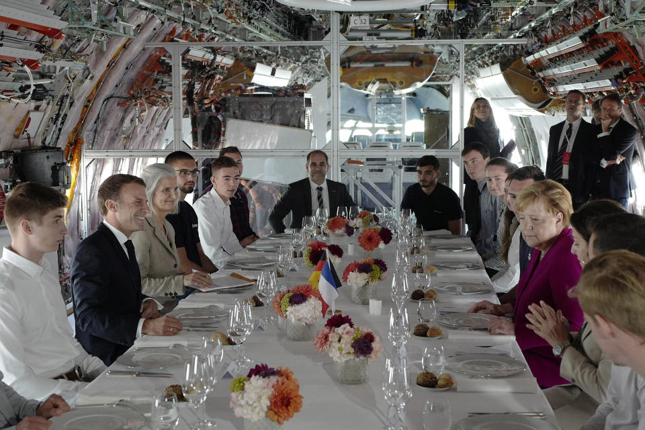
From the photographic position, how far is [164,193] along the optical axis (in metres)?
4.23

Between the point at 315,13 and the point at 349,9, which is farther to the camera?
the point at 315,13

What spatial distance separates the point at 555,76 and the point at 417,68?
2.12m

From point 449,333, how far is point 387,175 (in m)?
5.15

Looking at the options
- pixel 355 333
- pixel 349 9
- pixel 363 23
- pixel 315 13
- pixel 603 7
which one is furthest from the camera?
pixel 315 13

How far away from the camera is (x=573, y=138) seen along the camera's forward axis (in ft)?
25.1

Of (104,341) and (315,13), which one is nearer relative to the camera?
(104,341)

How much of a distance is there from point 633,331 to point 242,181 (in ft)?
22.1

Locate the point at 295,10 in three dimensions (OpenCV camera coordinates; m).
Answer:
(-0.37, -2.82, 9.50)

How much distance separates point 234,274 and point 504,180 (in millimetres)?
2375

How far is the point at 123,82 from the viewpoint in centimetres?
809

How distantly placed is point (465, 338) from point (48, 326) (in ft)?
5.63

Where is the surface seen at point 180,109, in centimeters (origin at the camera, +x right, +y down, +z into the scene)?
(-163, -120, 788)

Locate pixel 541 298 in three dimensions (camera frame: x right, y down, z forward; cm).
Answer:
(99, 38, 310)

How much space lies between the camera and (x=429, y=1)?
152 inches

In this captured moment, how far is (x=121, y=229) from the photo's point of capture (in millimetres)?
3414

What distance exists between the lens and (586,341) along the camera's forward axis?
2547 millimetres

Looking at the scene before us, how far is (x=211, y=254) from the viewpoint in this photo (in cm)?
544

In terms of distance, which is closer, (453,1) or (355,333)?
(355,333)

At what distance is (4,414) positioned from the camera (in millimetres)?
2238

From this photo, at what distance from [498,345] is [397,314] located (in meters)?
0.50

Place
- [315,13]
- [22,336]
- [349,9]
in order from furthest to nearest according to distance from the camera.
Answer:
[315,13] > [349,9] > [22,336]

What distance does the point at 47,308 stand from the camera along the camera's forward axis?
2852 millimetres
